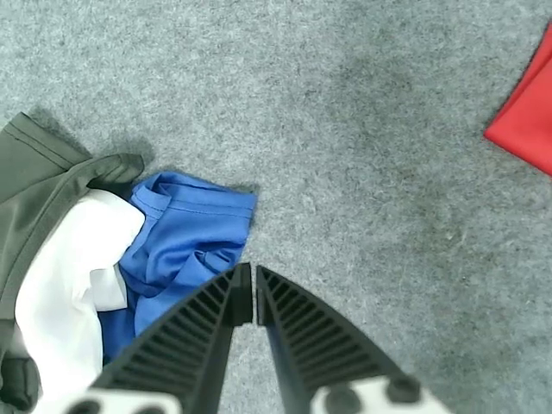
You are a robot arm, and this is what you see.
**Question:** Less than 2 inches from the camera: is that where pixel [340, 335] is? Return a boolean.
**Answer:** False

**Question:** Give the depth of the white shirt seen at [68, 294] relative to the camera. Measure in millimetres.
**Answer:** 239

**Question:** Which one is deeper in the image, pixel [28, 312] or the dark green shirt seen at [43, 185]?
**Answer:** dark green shirt seen at [43, 185]

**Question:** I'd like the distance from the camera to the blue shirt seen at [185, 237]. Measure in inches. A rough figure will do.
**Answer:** 11

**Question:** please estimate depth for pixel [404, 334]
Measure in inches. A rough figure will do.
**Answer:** 11

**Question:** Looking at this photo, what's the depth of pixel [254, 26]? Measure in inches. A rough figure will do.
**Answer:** 11

